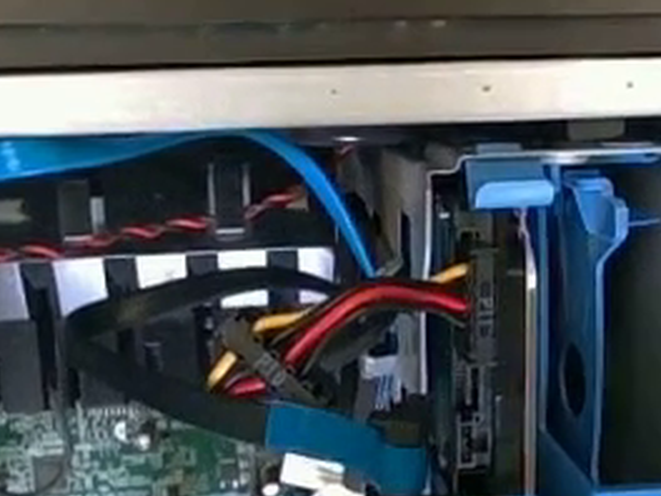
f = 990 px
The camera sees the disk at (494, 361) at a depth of 0.200 m.
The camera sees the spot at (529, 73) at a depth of 0.181 m.
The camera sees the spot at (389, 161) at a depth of 0.246 m.
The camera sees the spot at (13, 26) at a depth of 0.172 m.
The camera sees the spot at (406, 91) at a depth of 0.180 m.
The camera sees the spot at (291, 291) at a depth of 0.258 m.
